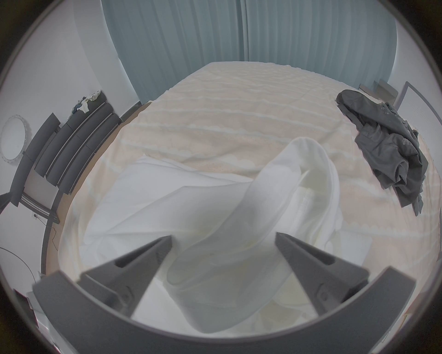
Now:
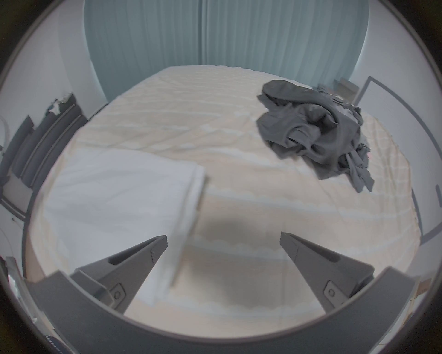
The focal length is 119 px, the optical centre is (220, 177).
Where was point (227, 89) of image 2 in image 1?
[305, 94]
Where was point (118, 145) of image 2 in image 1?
[212, 157]
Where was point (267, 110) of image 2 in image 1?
[355, 126]
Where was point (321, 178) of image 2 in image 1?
[402, 206]
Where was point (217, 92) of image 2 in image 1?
[299, 96]
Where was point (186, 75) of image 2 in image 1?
[243, 72]
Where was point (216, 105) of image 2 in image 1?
[313, 115]
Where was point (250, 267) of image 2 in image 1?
out of view
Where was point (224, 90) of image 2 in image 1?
[303, 94]
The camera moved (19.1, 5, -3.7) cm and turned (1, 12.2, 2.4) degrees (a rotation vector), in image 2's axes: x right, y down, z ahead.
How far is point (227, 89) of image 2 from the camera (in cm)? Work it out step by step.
In image 1: (305, 94)
Lens distortion: too large to triangulate
Depth ≈ 41.3 cm
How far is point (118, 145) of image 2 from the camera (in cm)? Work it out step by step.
In image 1: (212, 157)
Lens distortion: too large to triangulate
Depth ≈ 22.6 cm
